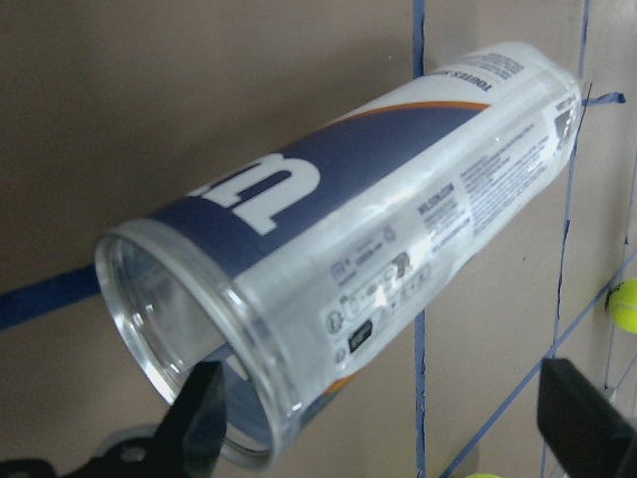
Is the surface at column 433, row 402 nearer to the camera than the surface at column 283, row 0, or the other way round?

The surface at column 283, row 0

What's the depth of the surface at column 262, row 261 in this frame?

12.5 cm

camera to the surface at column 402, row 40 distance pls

24.6 cm

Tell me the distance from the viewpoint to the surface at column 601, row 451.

10.6 cm

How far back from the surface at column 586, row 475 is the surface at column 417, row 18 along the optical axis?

13.9 cm

